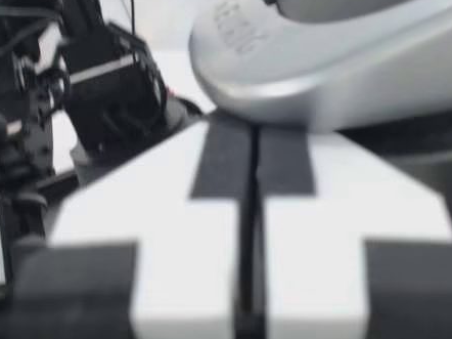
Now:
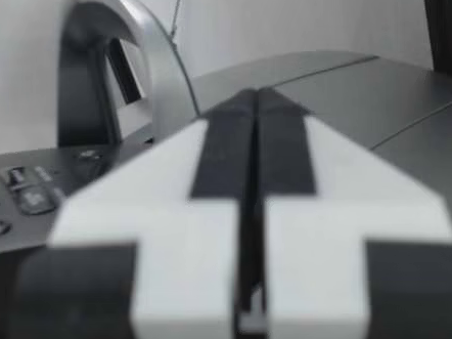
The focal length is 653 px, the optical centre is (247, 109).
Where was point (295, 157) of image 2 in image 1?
on the gripper
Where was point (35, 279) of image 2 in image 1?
on the gripper
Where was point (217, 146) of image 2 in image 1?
on the gripper
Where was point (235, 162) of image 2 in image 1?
on the gripper
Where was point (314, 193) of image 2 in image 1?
on the gripper
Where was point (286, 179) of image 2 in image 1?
on the gripper
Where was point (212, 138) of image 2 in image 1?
on the gripper
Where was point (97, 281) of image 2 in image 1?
on the gripper
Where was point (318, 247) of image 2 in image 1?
moved
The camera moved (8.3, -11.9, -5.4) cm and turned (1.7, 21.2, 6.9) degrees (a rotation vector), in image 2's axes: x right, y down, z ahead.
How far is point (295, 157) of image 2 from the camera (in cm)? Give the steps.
Same point in image 1: it moves with the camera, so can't triangulate
Depth by eye ≈ 8.4 cm
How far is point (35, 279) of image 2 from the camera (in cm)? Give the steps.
Same point in image 1: it moves with the camera, so can't triangulate
Depth by eye ≈ 6.1 cm
